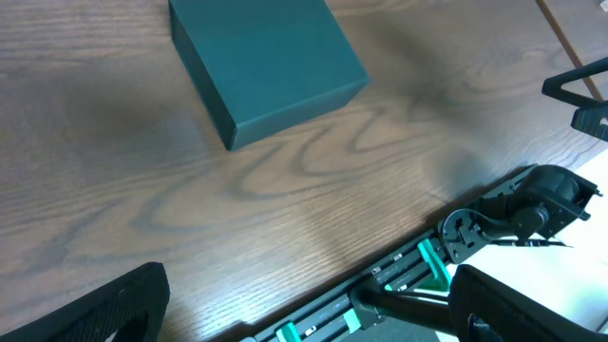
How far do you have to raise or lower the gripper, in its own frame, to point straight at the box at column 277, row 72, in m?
up by 0.014 m
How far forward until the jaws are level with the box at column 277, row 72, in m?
0.319 m
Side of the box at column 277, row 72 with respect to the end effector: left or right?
left
